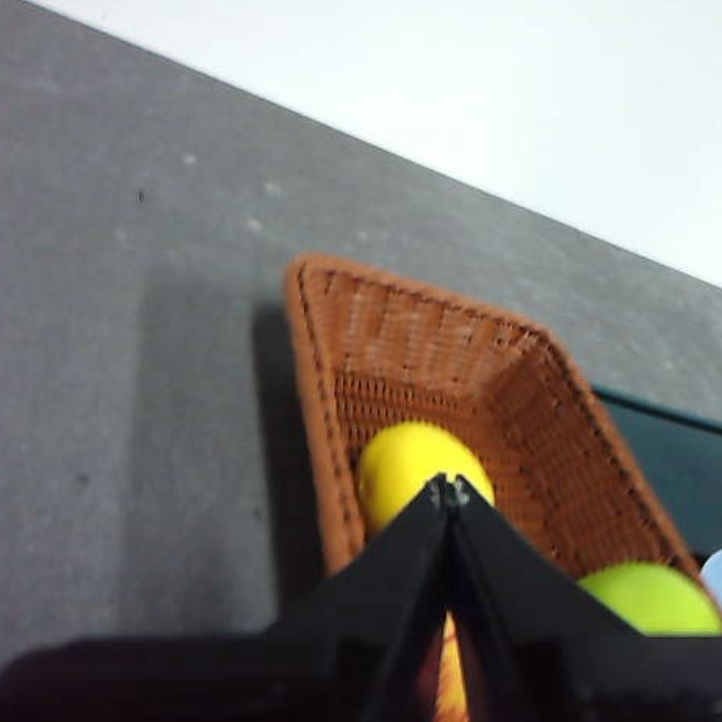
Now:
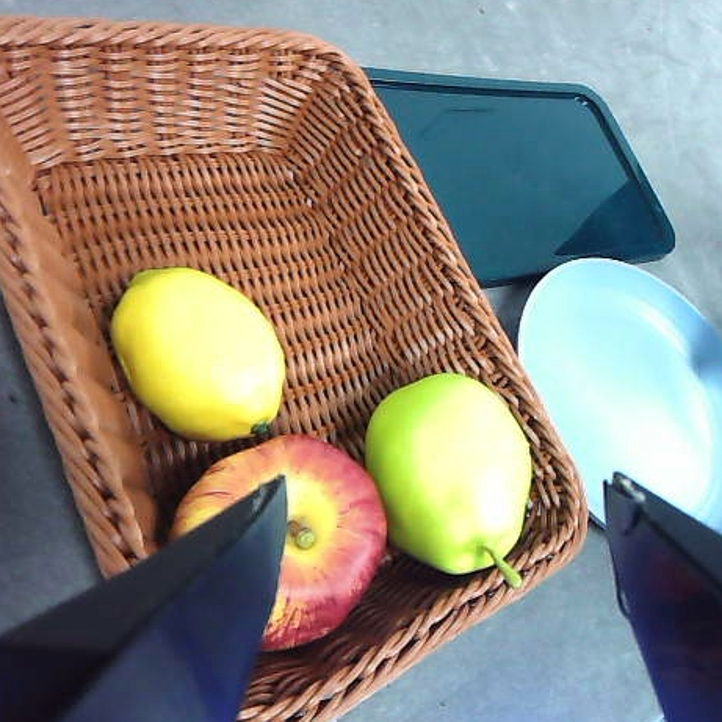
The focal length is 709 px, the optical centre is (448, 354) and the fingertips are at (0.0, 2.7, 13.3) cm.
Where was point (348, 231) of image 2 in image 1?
[539, 462]
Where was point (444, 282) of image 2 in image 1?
[630, 504]
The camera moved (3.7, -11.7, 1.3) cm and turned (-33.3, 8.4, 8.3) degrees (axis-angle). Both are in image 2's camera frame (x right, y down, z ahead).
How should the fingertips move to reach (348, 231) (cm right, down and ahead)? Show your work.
Same point in image 1: (539, 462)
Lens distortion: small
With the camera's turn undone = (539, 462) rotated by (33.3, -8.4, -8.3) degrees = (419, 22)
Parallax in y = 22 - 231 = -209 px
Pixels from centre = 22 - 354 = -332 px
Depth = (focal length * move down - pixels from centre * move ahead) / parallax = (709 * (-11.7) - (-332) * 1.3) / (-209) = (-8295.3 - (-431.6)) / (-209) = -7863.7 / (-209) = 37.6 cm
Right of the camera = (x - centre x) * depth / focal length = (348 - 448) * 37.6 / 709 = -5.3 cm
Down from the camera = (y - centre y) * depth / focal length = (231 - 354) * 37.6 / 709 = -6.5 cm
Offset = (right, down, depth) - fingertips = (-5.3, -6.5, 37.6) - (0.0, 2.7, 13.3) = (-5.3, -9.2, 24.3) cm
Is that point where the fingertips would close? no
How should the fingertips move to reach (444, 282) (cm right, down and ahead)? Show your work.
Same point in image 1: (630, 504)
Lens distortion: small
With the camera's turn undone = (630, 504) rotated by (33.3, -8.4, -8.3) degrees = (516, 57)
Parallax in y = 57 - 282 = -225 px
Pixels from centre = 57 - 354 = -297 px
Depth = (focal length * move down - pixels from centre * move ahead) / parallax = (709 * (-11.7) - (-297) * 1.3) / (-225) = (-8295.3 - (-386.1)) / (-225) = -7909.2 / (-225) = 35.2 cm
Right of the camera = (x - centre x) * depth / focal length = (444 - 448) * 35.2 / 709 = -0.2 cm
Down from the camera = (y - centre y) * depth / focal length = (282 - 354) * 35.2 / 709 = -3.6 cm
Offset = (right, down, depth) - fingertips = (-0.2, -3.6, 35.2) - (0.0, 2.7, 13.3) = (-0.2, -6.3, 21.9) cm
Is that point where the fingertips would close? no
